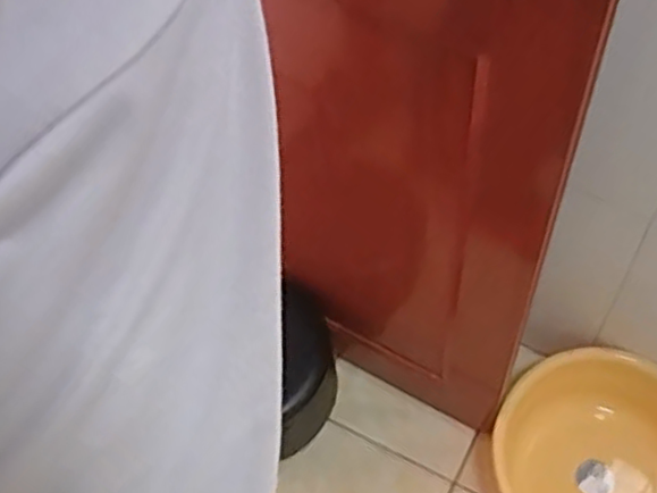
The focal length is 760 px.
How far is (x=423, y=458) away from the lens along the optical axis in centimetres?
139.5

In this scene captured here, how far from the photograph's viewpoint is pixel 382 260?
3.776 feet

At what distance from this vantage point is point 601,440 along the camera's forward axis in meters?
1.34

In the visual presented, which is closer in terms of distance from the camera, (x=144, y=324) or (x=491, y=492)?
(x=144, y=324)

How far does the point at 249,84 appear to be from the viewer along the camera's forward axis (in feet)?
0.64

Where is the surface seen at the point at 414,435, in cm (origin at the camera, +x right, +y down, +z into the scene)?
(16.3, 35.1, 141.9)

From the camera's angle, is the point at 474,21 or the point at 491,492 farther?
the point at 491,492

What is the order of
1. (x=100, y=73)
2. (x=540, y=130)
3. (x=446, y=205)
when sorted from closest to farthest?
(x=100, y=73) < (x=540, y=130) < (x=446, y=205)

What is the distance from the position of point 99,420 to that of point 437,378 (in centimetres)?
119.5

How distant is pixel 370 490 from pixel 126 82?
1.32 meters

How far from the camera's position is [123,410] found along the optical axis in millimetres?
214

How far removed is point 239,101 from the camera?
0.634 feet

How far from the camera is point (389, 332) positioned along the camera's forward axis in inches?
53.72

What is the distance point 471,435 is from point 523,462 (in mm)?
114

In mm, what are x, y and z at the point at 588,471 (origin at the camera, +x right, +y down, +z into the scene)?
(469, 407, 1343)

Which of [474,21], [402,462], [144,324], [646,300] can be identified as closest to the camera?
[144,324]

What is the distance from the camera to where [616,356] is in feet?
4.33

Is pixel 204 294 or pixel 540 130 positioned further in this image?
pixel 540 130

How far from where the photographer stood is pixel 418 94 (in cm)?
86.0

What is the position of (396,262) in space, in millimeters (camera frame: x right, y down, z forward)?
(103, 24, 1137)

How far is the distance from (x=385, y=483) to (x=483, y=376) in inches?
10.71

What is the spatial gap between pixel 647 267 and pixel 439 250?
15.38 inches

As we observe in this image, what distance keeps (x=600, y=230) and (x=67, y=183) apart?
115.4 cm
